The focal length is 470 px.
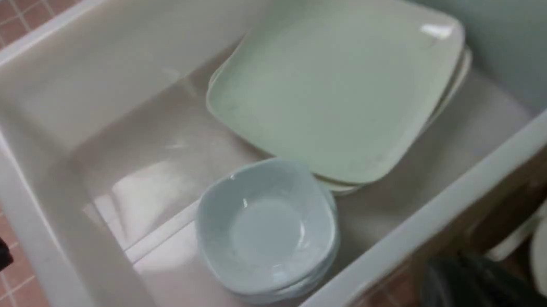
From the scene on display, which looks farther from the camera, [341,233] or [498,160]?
[341,233]

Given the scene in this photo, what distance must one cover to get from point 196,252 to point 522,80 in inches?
15.42

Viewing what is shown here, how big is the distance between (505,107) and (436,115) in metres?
0.086

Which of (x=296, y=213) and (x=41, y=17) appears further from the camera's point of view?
(x=41, y=17)

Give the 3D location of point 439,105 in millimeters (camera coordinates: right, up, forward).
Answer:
(177, 51, 503)

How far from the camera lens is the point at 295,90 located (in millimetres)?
560

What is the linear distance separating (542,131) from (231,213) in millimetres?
281

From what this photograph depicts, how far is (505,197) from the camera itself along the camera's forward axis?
0.411 meters

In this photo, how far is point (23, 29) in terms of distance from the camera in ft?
2.274

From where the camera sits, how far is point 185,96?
1.955 feet

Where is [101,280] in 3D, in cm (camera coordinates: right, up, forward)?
(-14.3, -10.6, 39.5)

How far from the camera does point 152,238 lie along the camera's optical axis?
512 mm

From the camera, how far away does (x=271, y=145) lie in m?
0.507

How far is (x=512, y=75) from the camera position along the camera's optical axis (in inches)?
20.21

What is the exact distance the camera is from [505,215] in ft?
1.457

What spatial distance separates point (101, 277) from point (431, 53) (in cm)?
41.1

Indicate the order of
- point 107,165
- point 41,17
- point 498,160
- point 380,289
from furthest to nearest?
point 41,17, point 107,165, point 380,289, point 498,160

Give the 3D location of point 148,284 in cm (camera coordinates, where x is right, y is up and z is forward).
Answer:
(-12.9, -13.5, 48.8)

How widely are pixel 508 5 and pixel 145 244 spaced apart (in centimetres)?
44.3

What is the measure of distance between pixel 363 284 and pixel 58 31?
386 mm

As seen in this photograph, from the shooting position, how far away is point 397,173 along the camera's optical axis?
50.5cm

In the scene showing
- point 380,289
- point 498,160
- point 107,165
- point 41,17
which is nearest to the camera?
point 498,160

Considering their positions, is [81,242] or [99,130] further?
[99,130]
